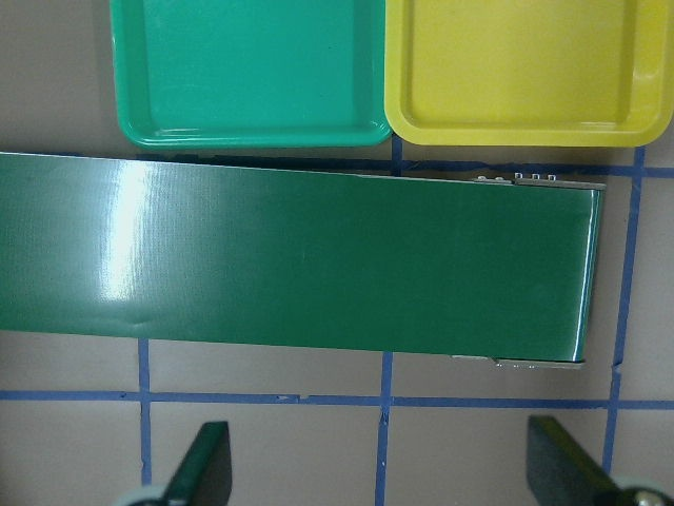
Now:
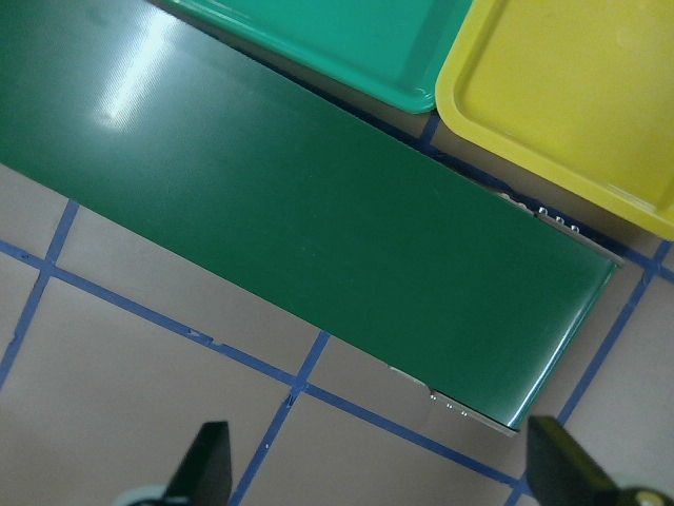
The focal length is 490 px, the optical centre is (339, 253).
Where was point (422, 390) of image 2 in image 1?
[488, 363]
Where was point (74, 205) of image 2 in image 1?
[144, 340]
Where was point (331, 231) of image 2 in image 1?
[355, 270]
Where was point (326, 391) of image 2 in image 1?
[411, 397]
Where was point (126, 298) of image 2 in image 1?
[217, 393]
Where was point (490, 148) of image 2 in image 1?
[452, 142]
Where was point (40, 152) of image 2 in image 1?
[106, 312]
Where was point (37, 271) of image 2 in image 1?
[138, 403]
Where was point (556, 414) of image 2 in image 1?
[615, 330]
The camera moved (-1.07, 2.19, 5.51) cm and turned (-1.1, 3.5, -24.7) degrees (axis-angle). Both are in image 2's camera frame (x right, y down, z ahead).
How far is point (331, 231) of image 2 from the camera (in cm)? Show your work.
Same point in image 1: (355, 270)
Lens distortion: small
With the camera's turn undone = (355, 270) rotated by (1.1, -3.5, 24.7) degrees = (319, 260)
Disparity in y = 260 - 231 = 29 px
Pixels from centre = 260 - 253 = 7 px
Depth = (focal length * move down - pixels from centre * move ahead) / disparity = (490 * 2.19 - 7 * 5.51) / 29 = (1073.1 - 38.57) / 29 = 1034.53 / 29 = 35.7 cm
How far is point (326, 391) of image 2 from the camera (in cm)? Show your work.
Same point in image 1: (411, 397)
Lens distortion: small
With the camera's turn undone = (411, 397) rotated by (1.1, -3.5, 24.7) degrees = (317, 397)
Disparity in x = 317 - 326 = -9 px, too small to triangulate
Depth by eye: about 45.2 cm
